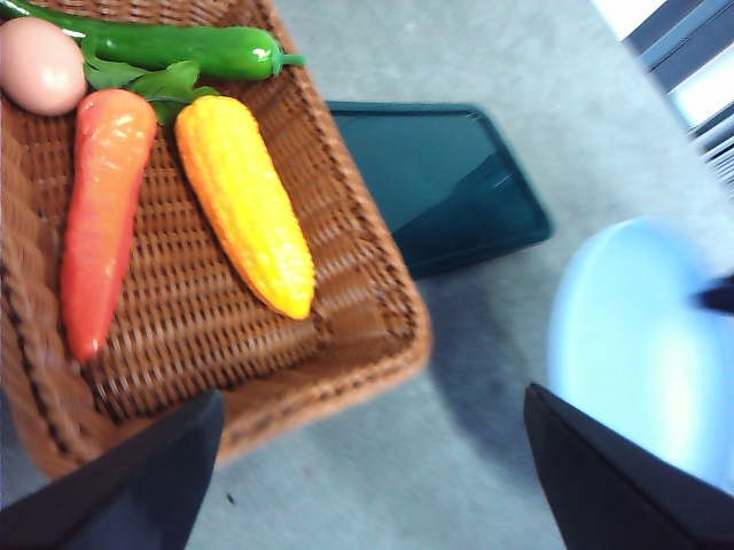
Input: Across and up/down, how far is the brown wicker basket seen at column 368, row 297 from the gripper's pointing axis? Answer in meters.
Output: left 0.005; down 0.050
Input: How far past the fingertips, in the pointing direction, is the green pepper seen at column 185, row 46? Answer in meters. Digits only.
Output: 0.239
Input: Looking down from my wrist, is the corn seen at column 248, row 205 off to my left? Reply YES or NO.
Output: YES
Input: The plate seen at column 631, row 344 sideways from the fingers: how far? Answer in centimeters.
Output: right 16.5
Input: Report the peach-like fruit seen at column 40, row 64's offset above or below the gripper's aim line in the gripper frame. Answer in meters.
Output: up 0.079
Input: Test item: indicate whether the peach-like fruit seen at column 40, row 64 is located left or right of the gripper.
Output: left
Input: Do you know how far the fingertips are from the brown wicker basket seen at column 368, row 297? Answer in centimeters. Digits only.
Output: 18.8
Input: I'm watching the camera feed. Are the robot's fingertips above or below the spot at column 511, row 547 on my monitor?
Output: above
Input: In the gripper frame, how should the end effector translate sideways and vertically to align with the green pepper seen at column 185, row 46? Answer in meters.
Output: left 0.116; up 0.090
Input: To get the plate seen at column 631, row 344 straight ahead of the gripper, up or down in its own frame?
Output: down
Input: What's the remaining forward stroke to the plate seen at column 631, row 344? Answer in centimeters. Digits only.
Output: 19.8
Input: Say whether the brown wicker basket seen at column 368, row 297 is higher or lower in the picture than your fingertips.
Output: higher
